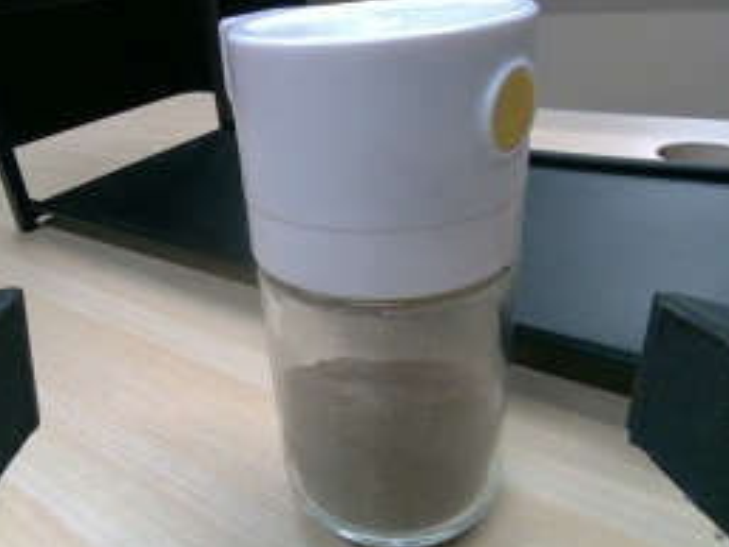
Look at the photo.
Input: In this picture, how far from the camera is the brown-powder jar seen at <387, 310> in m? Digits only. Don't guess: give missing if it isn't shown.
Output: 0.13
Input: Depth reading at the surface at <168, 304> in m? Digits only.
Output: 0.30
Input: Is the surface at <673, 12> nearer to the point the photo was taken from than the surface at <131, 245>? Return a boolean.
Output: false
